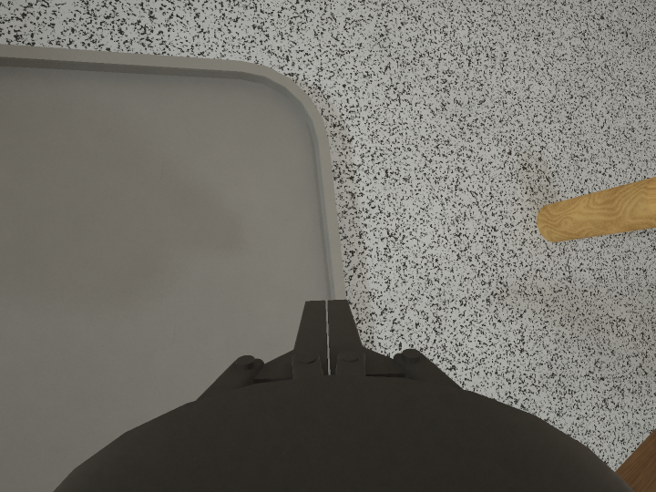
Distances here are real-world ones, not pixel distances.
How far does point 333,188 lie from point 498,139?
143mm

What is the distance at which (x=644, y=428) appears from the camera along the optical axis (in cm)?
30.4

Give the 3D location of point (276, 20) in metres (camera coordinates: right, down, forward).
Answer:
(-0.032, -0.142, 0.249)

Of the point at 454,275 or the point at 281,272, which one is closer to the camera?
the point at 281,272

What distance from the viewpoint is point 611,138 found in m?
0.329

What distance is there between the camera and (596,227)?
10.03 inches

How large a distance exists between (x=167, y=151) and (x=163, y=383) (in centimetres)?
12.3

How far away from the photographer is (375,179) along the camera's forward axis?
258mm

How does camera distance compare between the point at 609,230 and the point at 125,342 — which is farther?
the point at 609,230

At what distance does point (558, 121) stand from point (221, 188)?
266 millimetres

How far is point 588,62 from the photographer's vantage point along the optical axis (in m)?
0.331

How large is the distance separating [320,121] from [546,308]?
20.9 centimetres

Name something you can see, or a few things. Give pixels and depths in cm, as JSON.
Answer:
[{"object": "tray", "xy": [147, 240], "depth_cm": 20.9}, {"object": "cylinder", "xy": [600, 212], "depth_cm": 24.8}]

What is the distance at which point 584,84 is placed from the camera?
0.327 m

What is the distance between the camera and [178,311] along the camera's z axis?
0.209m

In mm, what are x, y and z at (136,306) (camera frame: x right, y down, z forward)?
(-98, 31, 204)

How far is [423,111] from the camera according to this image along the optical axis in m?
0.275
